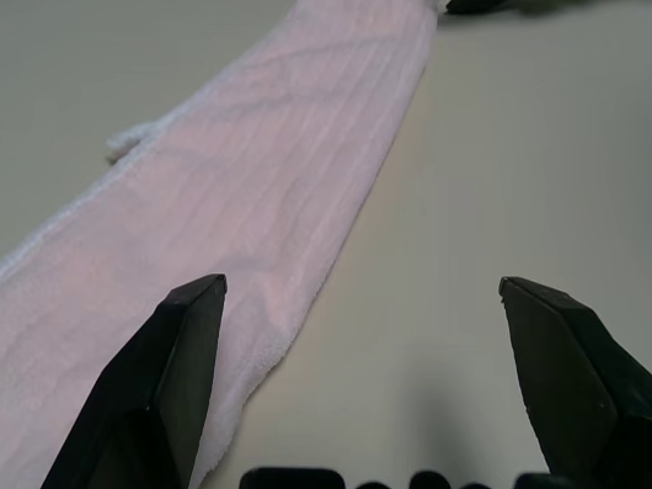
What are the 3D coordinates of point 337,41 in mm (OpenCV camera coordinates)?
(8, -137, 329)

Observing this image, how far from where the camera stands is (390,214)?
0.774ft

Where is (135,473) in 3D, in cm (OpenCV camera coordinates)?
(-3.0, 3.6, 7.5)

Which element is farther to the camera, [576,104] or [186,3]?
[186,3]

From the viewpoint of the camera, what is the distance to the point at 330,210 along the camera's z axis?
22.4 centimetres

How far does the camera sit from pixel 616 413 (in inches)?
2.89

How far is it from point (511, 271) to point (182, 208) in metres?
0.15

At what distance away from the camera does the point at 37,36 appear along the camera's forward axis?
1.251ft

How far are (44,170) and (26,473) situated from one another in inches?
6.94

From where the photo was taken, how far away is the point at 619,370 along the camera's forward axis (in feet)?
0.27

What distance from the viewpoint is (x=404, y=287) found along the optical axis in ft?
0.68

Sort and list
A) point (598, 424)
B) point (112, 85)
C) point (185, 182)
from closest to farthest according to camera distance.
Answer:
1. point (598, 424)
2. point (185, 182)
3. point (112, 85)

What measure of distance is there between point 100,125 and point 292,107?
0.12 metres

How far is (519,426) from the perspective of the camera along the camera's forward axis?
0.17 metres

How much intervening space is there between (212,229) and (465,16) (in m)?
0.30

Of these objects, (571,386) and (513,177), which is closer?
(571,386)

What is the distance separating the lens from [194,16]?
1.313 feet

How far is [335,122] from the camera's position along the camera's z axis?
269 millimetres

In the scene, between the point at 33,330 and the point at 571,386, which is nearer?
the point at 571,386

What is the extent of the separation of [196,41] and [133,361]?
1.123 feet

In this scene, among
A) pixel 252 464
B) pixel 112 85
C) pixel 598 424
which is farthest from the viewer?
pixel 112 85

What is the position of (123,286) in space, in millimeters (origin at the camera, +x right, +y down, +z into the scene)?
(-78, 16, 186)

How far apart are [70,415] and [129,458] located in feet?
0.31
